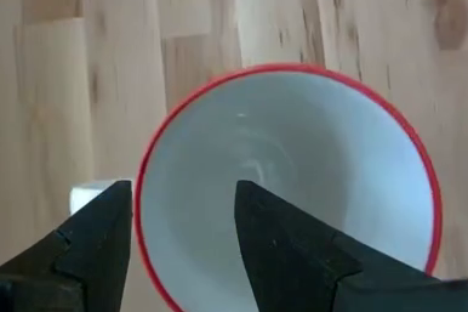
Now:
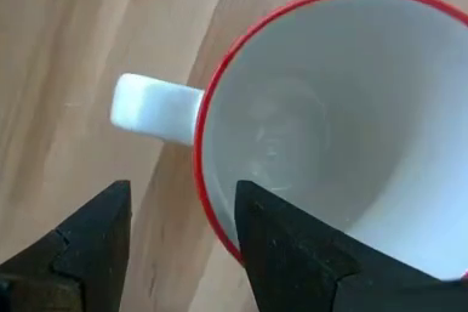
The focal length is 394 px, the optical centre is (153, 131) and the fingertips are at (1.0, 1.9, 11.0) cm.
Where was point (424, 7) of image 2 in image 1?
[321, 78]
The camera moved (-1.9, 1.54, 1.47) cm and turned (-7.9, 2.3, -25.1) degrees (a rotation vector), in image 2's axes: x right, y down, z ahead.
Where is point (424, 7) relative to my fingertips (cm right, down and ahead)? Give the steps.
In image 1: (321, 78)
Lens distortion: small
Without the rotation = (321, 78) rotated by (7.9, -2.3, 25.1) degrees = (324, 98)
Parallax in x = 324 - 424 = -100 px
Pixels from centre = 324 - 153 = 171 px
Depth = (focal length * move right - pixels from centre * move ahead) / parallax = (394 * (-1.9) - 171 * 1.47) / (-100) = (-748.6 - 251.37) / (-100) = -999.97 / (-100) = 10.0 cm
Right of the camera = (x - centre x) * depth / focal length = (424 - 153) * 10.0 / 394 = 6.9 cm
Down from the camera = (y - centre y) * depth / focal length = (7 - 131) * 10.0 / 394 = -3.1 cm
From the fingertips = (right, down, depth) - fingertips = (6.9, -3.1, 10.0) - (1.0, 1.9, 11.0) = (5.9, -5.0, -1.0) cm
Is that point where the fingertips would close? no
